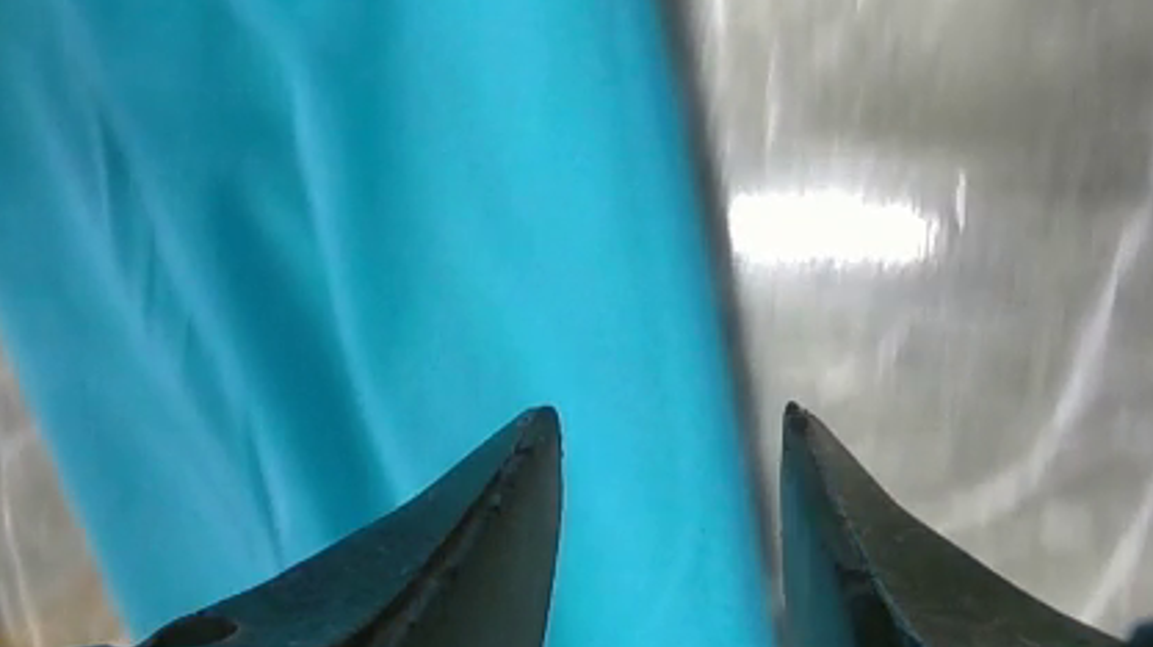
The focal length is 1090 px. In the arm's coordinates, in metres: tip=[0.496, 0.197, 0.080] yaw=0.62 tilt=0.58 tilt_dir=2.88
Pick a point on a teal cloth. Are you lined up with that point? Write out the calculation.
Teal cloth: pixel (261, 9)
Going straight down, the gripper lands at: (810, 268)
Offset right in the image ≈ -0.102 m
Offset up in the image ≈ 0.043 m
Image right, in the arm's axes = (cos(yaw), sin(yaw)) = (cos(0.62), sin(0.62)) = (0.814, 0.581)
Image up, in the arm's axes = (-sin(yaw), cos(yaw)) = (-0.581, 0.814)
Move = offset right * image right + offset up * image up = -0.102 * (0.814, 0.581) + 0.043 * (-0.581, 0.814) = (-0.108, -0.024) m
New position = tip + move = (0.496, 0.197) + (-0.108, -0.024) = (0.388, 0.173) m
Distance to move = sqrt((-0.108)^2 + (-0.024)^2) = 0.111 m
Lined up (within 0.02 m)? 0.111 >= 0.02, so no
